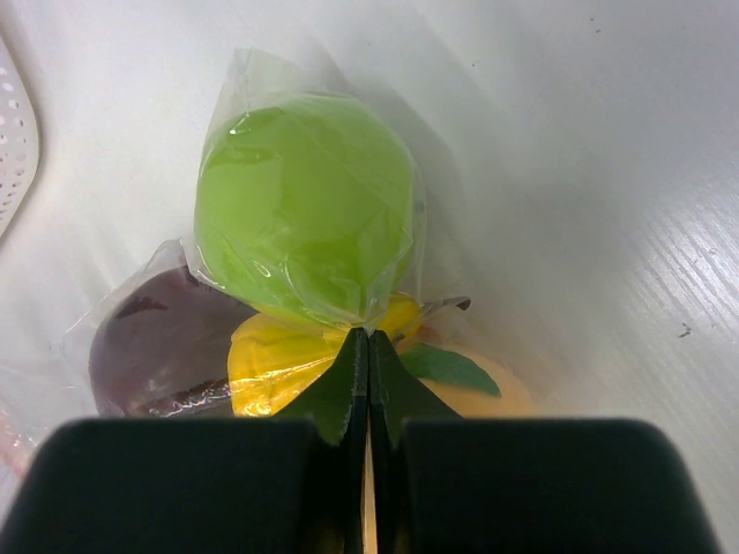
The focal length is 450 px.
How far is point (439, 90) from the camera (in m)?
0.175
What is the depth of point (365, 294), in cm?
14.1
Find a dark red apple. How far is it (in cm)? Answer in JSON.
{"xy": [159, 349], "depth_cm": 20.6}
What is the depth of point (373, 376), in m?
0.102
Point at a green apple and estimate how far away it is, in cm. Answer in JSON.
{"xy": [304, 208], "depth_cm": 14.1}
